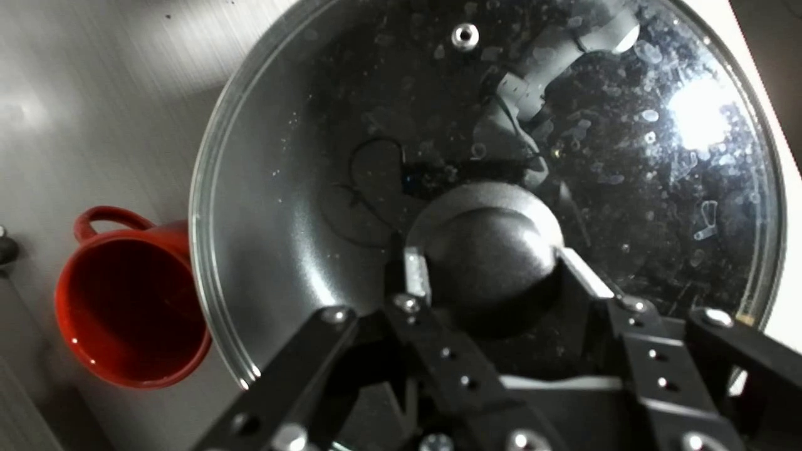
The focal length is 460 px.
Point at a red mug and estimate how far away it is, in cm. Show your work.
Location: (135, 307)
Opposite edges: (107, 207), (146, 389)
Apparent span = √((146 - 107)² + (389 - 207)²) = 186 px
Actual span ≈ 11.8 cm
Distance from the camera = focal length · actual span / apparent span = 460 · 11.8 / 186 = 29.2 cm
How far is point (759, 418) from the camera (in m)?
0.11
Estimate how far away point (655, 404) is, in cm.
8.2
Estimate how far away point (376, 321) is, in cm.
12.5
